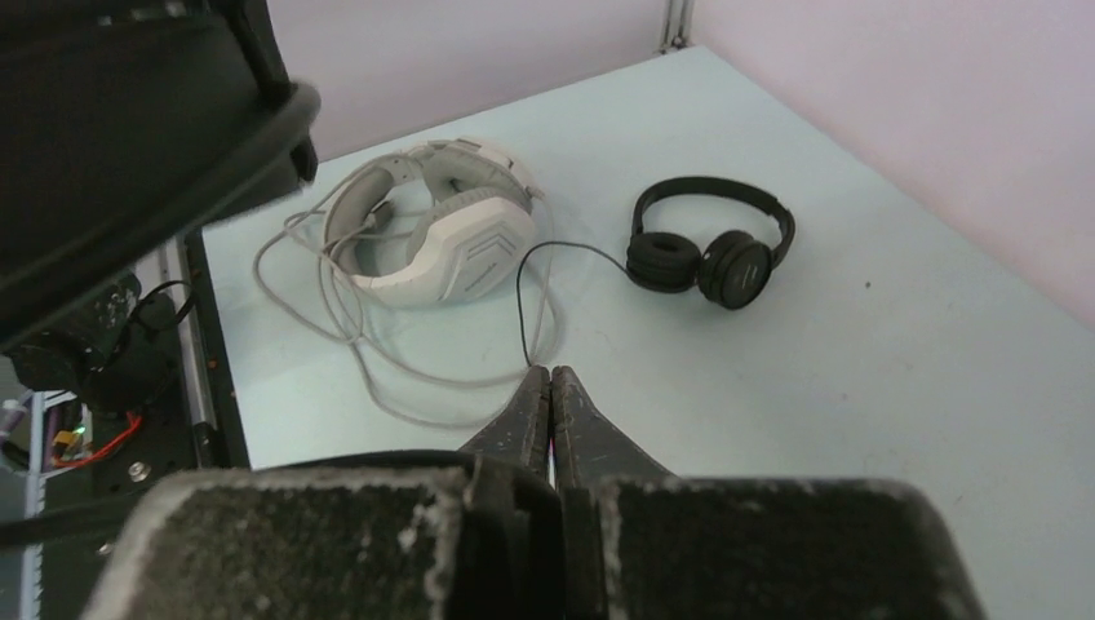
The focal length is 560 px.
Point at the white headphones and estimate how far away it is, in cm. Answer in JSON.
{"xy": [473, 238], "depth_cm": 46.3}
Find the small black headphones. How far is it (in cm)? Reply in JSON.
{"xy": [666, 265], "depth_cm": 49.8}
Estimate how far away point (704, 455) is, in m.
0.438
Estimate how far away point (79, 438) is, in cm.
44.9
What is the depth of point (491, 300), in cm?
53.2
